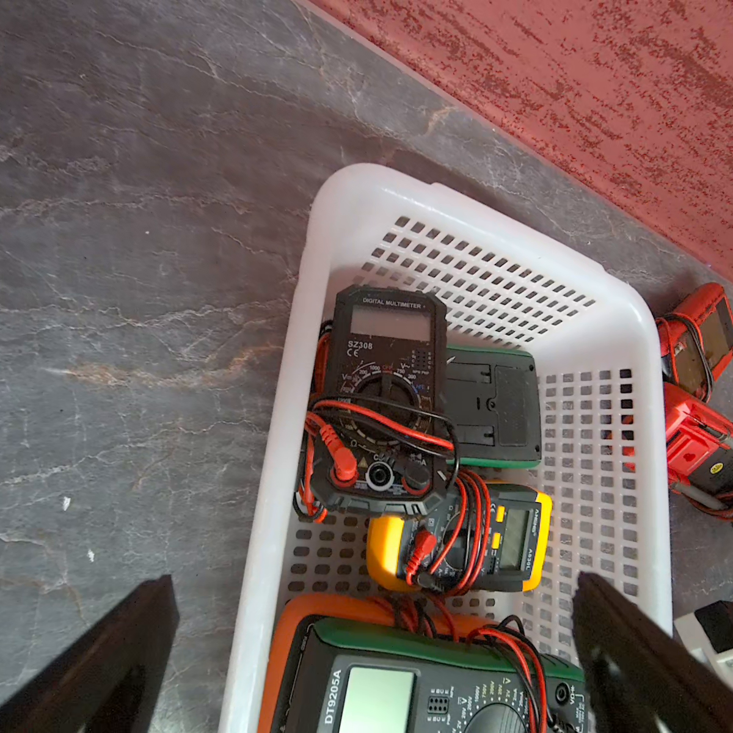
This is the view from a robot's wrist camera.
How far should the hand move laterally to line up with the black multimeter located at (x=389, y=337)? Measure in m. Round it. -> My estimate is 0.01 m to the right.
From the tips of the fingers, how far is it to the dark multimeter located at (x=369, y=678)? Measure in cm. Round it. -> My estimate: 13 cm.
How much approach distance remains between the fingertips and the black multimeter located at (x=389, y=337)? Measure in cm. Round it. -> 15 cm ahead.
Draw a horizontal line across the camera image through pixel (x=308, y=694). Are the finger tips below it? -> No.
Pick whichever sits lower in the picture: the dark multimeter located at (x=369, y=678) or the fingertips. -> The dark multimeter located at (x=369, y=678) is lower in the picture.
